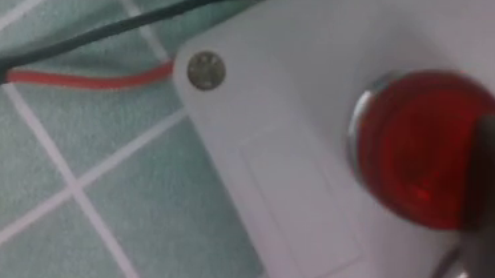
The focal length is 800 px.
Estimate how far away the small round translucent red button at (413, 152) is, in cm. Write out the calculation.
True size ≈ 2.5 cm
Edge pixels: (391, 210), (445, 71)
Size in the image = √((445 − 391)² + (210 − 71)²) = 149 px
Distance = focal length × true size ÷ size in the image = 800 × 2.5 ÷ 149 = 13.4 cm
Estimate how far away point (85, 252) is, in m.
0.220
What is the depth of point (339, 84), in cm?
15.0
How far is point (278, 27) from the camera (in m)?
0.153
